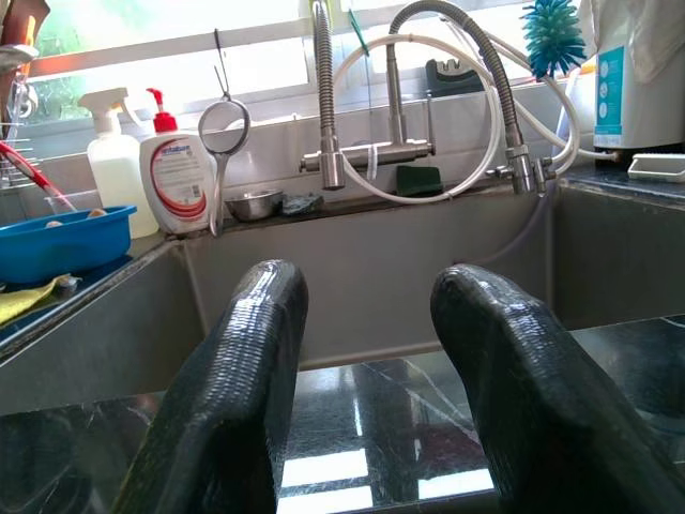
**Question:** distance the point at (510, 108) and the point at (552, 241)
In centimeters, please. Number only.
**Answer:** 21.8

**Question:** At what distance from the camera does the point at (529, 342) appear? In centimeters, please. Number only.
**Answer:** 6.5

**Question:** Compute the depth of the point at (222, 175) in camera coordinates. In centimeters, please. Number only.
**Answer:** 59.0

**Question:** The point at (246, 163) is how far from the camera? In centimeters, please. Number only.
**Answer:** 61.8

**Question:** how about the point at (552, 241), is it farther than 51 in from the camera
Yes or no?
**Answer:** no

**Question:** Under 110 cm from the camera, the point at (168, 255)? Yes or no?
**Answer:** yes

